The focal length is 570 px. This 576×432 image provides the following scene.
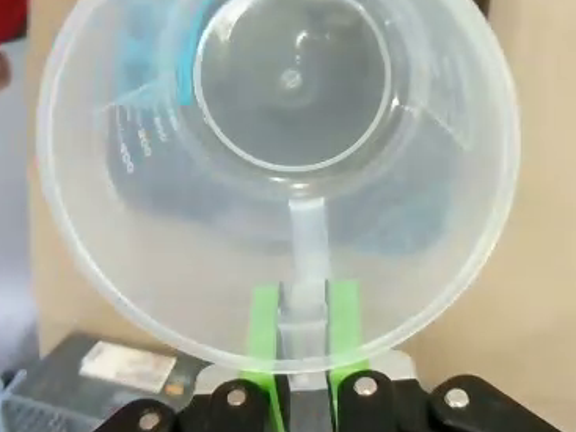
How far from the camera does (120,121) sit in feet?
0.436

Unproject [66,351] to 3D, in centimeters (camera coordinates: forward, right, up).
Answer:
(53.1, -21.8, -13.8)

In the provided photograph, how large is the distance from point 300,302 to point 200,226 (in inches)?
1.45

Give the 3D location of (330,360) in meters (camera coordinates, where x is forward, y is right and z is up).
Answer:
(0.113, 0.009, -0.029)

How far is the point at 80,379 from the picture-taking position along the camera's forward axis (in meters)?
0.493

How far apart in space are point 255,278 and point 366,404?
5.2cm

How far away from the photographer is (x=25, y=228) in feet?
5.194

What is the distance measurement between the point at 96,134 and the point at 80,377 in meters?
0.434

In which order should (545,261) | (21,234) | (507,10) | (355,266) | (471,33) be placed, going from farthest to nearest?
(21,234) → (545,261) → (507,10) → (355,266) → (471,33)

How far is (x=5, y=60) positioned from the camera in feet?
2.153

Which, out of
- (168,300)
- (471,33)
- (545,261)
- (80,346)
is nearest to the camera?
(471,33)

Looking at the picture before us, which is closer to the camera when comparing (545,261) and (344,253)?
(344,253)

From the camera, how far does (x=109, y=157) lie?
5.02 inches

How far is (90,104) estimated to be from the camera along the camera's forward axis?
0.380ft

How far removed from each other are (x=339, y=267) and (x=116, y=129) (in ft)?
0.215

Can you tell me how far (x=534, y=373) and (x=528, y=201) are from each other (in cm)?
18.7

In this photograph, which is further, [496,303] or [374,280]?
[496,303]

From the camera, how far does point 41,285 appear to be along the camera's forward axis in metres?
0.550

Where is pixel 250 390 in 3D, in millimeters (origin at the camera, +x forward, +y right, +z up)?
(109, -7, -34)

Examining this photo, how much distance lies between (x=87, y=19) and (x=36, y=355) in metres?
1.911

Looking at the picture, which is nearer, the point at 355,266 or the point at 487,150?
the point at 487,150

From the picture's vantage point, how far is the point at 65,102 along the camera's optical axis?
0.103m

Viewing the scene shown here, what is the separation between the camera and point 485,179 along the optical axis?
110mm
